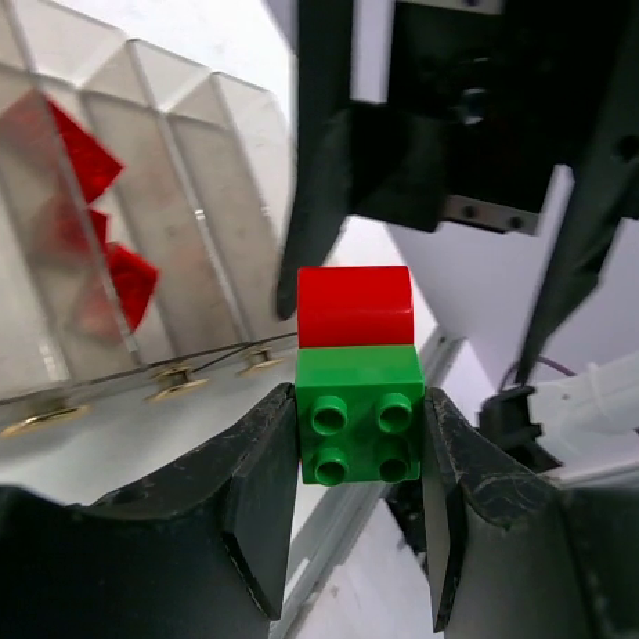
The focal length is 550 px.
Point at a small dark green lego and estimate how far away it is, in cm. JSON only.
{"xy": [358, 393], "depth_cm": 13.2}
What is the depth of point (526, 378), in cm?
17.6
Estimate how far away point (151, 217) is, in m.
0.400
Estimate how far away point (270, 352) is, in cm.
42.3
